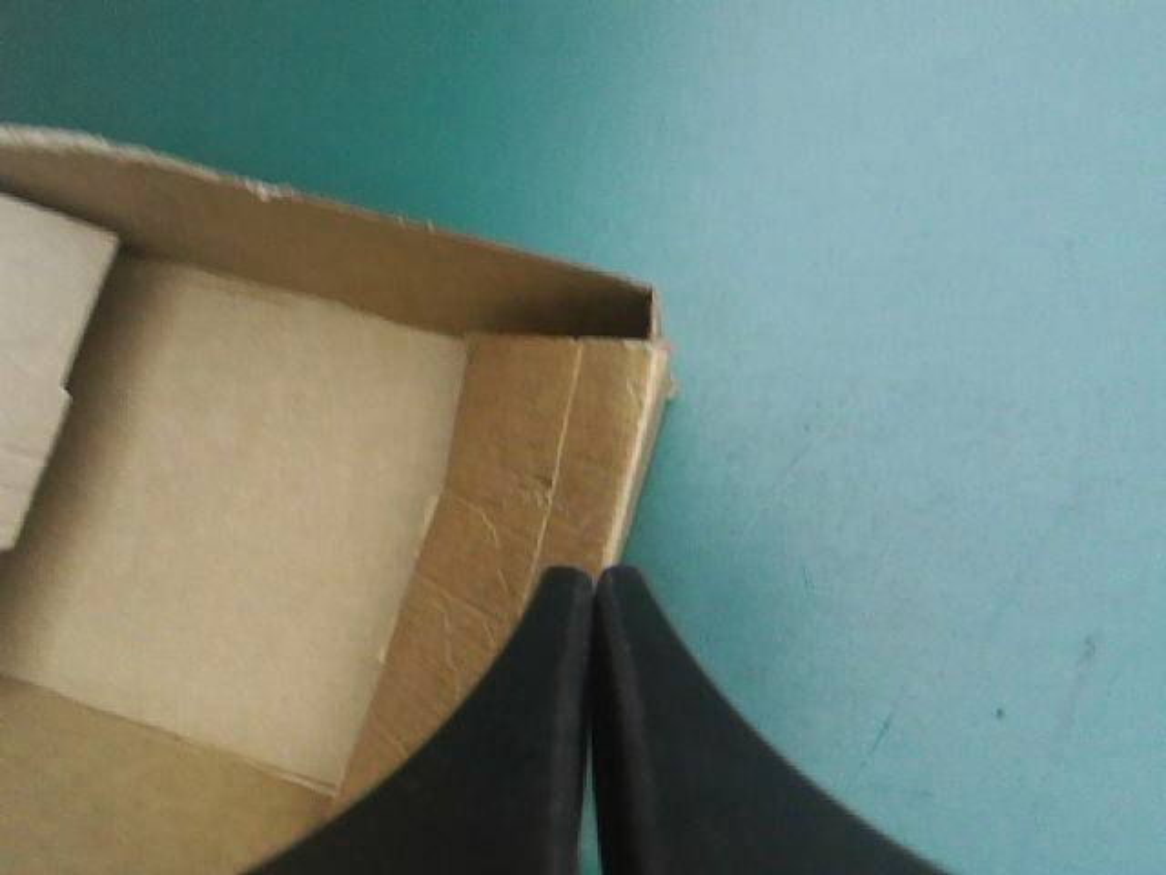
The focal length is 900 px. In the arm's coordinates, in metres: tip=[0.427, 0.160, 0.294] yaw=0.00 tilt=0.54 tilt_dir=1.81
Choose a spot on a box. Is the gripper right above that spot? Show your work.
Box: at (347, 418)
Spot straight below the gripper: (663, 576)
Error right in the image ≈ -0.125 m
Error up in the image ≈ 0.059 m
Image right, in the arm's axes = (cos(yaw), sin(yaw)) = (cos(0.00), sin(0.00)) = (1.000, 0.000)
Image up, in the arm's axes = (-sin(yaw), cos(yaw)) = (0.000, 1.000)
Move = error right × image right + error up × image up = -0.125 × (1.000, 0.000) + 0.059 × (0.000, 1.000) = (-0.125, 0.059) m
Goal = tip + move = (0.427, 0.160) + (-0.125, 0.059) = (0.302, 0.219) m
Length of the move = √((-0.125)² + 0.059²) = 0.138 m
Lined up (within 0.02 m)? 0.138 ≥ 0.02, so no
